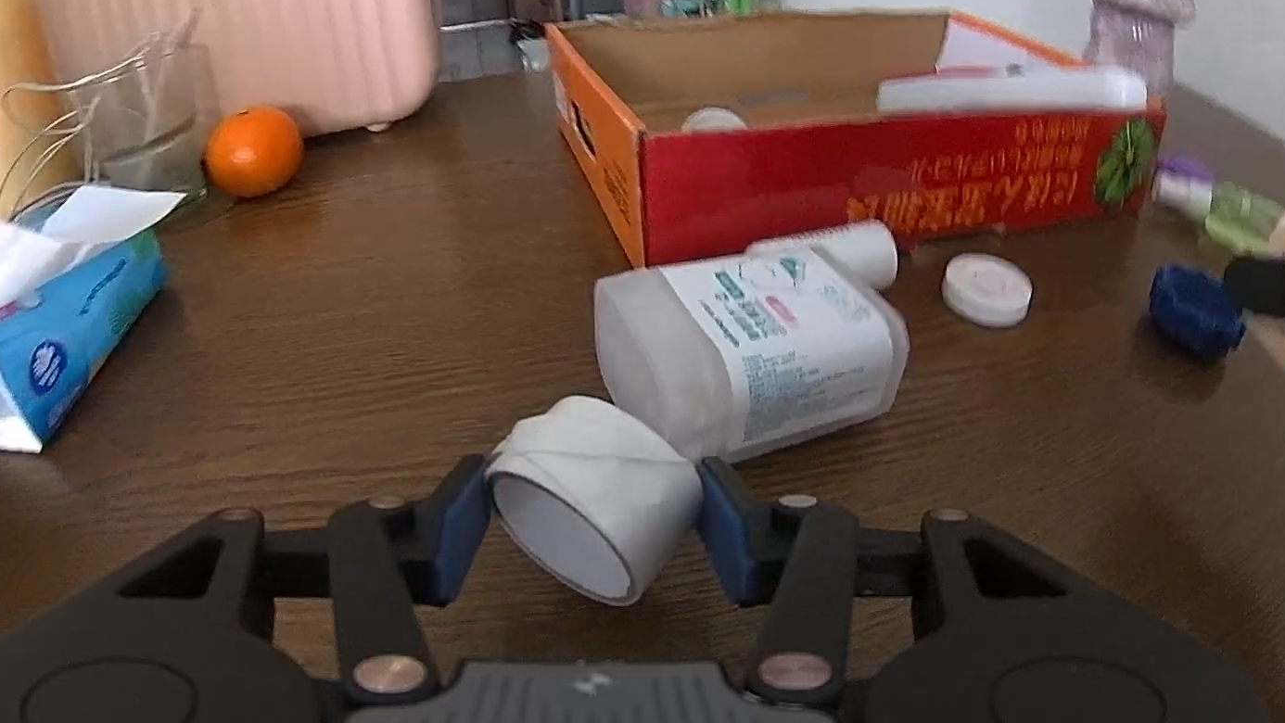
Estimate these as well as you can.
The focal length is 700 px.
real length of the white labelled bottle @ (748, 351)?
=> ~9.5 cm
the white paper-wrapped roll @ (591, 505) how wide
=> ~4.1 cm
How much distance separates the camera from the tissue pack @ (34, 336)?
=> ~21.8 cm
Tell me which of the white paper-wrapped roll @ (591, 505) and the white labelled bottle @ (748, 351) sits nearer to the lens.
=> the white paper-wrapped roll
